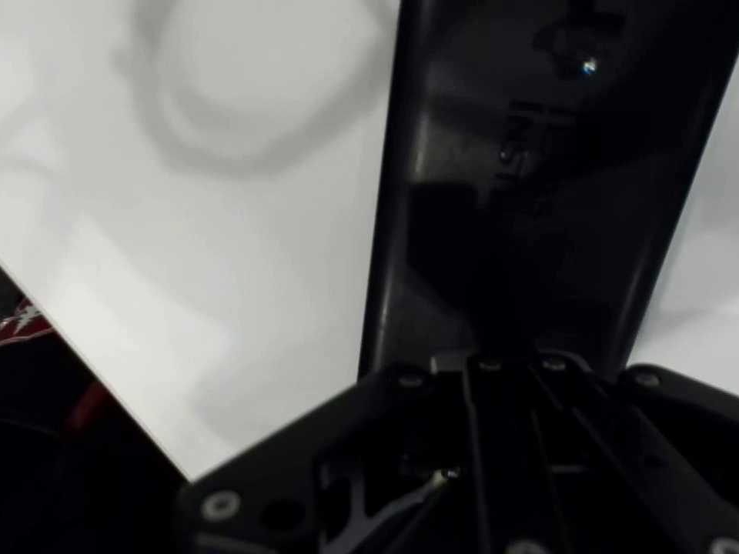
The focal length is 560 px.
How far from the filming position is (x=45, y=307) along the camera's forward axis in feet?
0.755

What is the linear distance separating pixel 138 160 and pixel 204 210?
27 millimetres

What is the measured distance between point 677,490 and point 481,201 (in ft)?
0.318

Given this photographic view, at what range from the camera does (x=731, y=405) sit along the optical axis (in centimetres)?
10.8

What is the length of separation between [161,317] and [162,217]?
0.044m

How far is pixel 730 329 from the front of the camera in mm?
185

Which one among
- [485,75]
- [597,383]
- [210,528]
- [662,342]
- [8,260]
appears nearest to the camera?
[210,528]

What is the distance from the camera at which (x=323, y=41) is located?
0.162m

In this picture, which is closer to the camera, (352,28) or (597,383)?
(597,383)

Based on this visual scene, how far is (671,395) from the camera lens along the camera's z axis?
11.2 centimetres

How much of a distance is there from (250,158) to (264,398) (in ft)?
0.338

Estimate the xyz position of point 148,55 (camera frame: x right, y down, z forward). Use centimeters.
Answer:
(-6.7, -6.7, 17.4)

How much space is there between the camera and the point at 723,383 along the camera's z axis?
0.196 m

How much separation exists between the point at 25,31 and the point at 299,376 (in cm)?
14.8

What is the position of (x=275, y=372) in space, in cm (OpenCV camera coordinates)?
(-3.7, 3.8, 22.7)

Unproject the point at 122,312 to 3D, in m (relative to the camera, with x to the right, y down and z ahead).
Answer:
(-0.097, 0.014, 0.225)

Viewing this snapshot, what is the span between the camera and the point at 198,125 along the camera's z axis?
18.2 cm

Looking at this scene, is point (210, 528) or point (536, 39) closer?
point (210, 528)

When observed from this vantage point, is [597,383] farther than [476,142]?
No

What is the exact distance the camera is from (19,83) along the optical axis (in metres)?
0.186

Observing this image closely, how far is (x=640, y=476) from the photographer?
3.29 inches

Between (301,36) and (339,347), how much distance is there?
110mm

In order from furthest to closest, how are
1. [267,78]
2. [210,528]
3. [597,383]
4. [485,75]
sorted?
[267,78]
[485,75]
[597,383]
[210,528]
